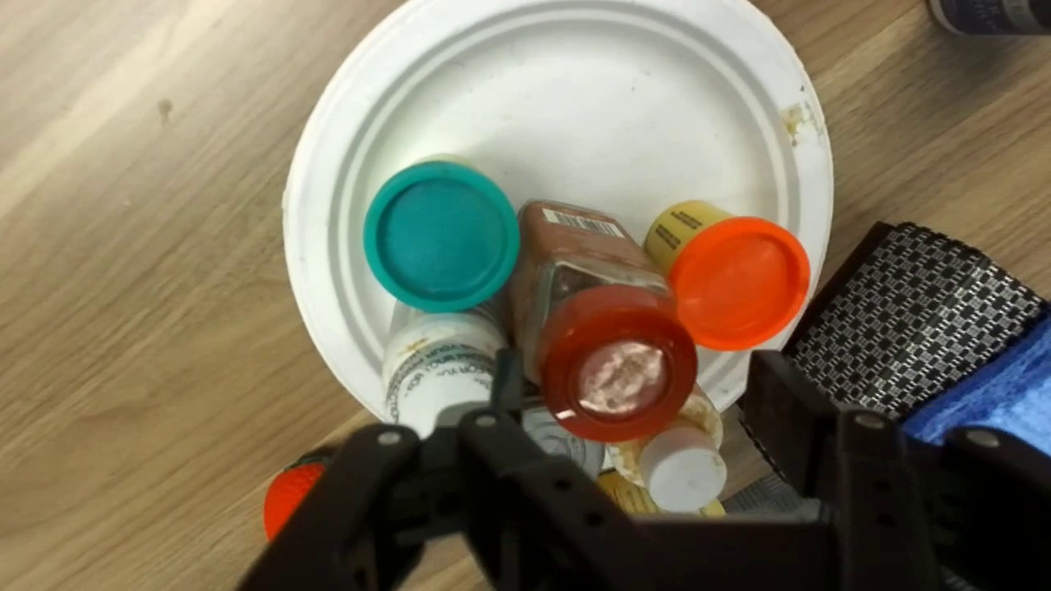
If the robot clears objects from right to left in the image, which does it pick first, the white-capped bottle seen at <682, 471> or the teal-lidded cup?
the white-capped bottle

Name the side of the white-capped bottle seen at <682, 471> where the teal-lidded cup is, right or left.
left

